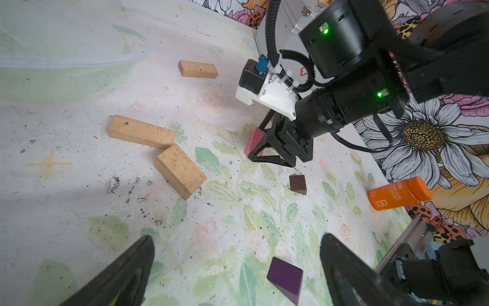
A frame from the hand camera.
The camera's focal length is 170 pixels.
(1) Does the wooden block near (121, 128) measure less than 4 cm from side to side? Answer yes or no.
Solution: Yes
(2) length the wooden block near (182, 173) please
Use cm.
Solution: 5.9 cm
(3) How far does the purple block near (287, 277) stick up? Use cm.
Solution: 3.0 cm
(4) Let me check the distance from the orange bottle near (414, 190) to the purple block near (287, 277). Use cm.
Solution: 36.9 cm
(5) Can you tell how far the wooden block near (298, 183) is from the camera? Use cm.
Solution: 33.2 cm
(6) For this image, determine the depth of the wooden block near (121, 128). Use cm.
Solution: 21.5 cm
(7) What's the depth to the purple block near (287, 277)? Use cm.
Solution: 22.7 cm
